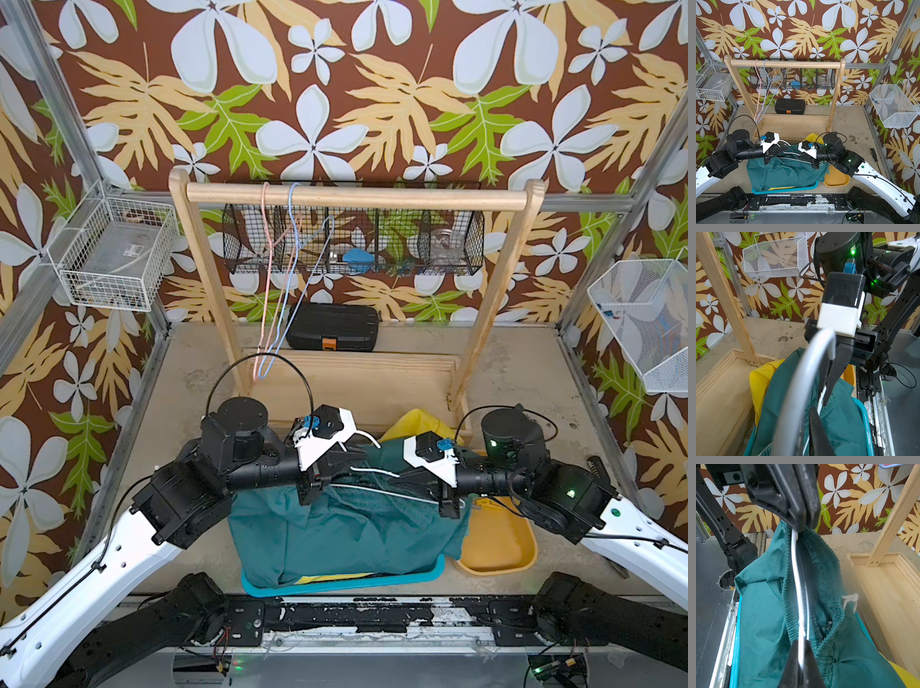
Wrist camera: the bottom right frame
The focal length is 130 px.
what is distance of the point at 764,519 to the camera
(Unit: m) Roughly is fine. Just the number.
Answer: 0.63
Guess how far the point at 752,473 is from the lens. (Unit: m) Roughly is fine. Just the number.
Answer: 0.09
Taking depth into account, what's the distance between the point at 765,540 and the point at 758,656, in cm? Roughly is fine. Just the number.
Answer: 56
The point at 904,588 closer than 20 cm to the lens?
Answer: no
